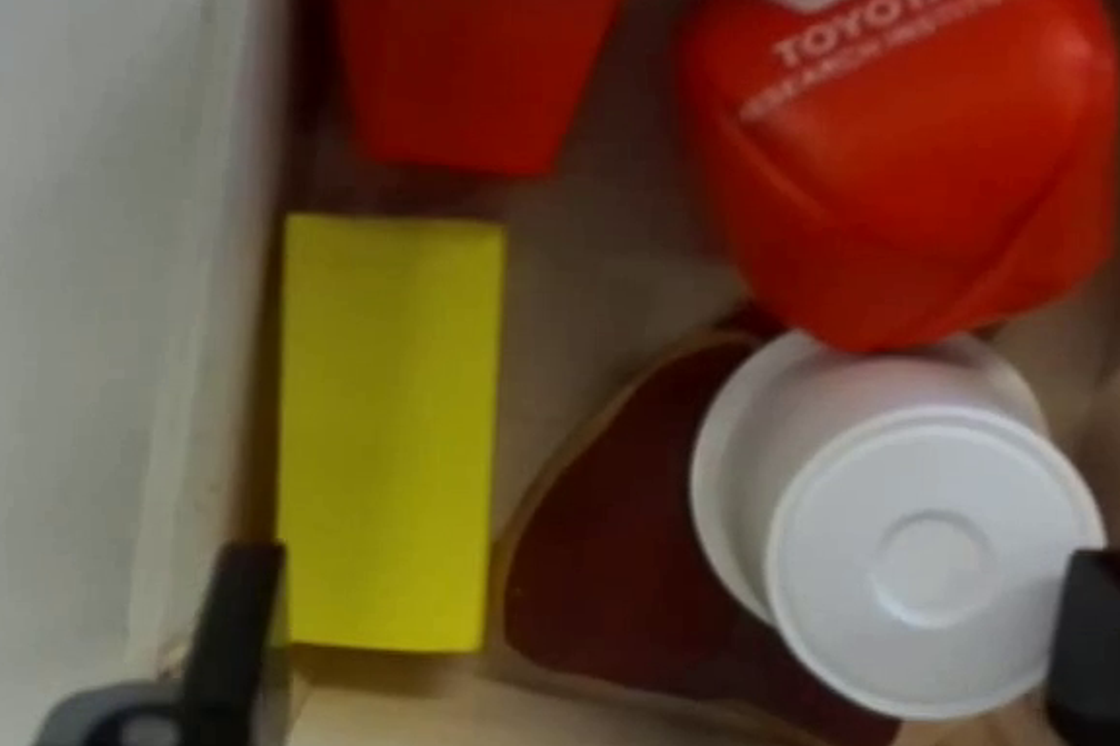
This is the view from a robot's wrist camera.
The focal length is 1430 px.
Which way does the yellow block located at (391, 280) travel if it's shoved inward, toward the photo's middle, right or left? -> right
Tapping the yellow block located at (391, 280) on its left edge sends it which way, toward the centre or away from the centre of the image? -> toward the centre
